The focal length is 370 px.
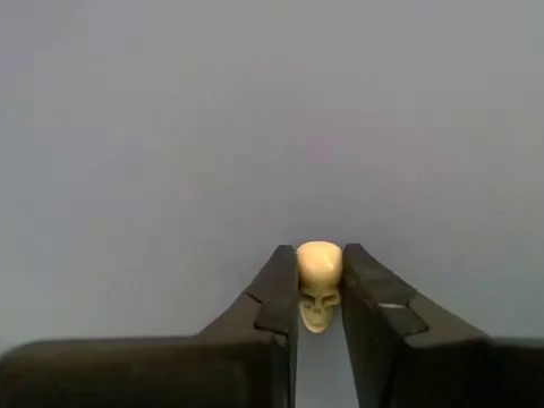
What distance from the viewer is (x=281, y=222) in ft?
0.353

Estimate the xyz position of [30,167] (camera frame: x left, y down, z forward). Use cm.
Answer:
(7.5, -1.1, 11.6)

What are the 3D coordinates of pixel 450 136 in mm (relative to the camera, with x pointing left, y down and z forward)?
(-51, -19, 104)

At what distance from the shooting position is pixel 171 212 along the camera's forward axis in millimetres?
111

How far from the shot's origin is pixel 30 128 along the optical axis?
0.117m

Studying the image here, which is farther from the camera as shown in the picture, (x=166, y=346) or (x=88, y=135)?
(x=88, y=135)

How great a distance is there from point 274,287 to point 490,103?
0.269ft

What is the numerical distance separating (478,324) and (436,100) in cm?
6.4

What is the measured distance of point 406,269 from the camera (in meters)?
0.103

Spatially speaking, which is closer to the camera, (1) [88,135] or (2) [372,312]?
(2) [372,312]

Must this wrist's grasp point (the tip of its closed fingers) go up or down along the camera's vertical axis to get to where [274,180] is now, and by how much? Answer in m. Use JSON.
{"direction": "up", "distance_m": 0.025}

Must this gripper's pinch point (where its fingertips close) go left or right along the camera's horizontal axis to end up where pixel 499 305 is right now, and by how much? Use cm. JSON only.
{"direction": "right", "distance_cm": 4.9}

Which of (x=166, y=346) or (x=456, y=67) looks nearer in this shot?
(x=166, y=346)

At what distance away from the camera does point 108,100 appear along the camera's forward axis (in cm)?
11.5

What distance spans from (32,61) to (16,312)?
0.078 meters

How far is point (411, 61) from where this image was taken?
107 mm

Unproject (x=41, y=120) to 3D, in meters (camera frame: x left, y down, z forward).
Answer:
(0.072, -0.026, 0.117)

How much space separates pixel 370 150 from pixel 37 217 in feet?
0.334

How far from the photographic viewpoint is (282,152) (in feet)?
0.357

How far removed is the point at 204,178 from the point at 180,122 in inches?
0.73

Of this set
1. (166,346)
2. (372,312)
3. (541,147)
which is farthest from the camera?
(541,147)

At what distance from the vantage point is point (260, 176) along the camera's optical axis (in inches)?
4.30

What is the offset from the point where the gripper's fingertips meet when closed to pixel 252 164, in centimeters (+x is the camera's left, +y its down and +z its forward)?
(2.0, -3.0, 0.1)

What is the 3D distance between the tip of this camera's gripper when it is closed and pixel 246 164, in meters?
0.037

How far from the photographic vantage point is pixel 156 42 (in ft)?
0.378

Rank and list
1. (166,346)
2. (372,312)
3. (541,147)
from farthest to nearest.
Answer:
(541,147)
(372,312)
(166,346)

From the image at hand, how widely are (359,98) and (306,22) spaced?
2.8cm
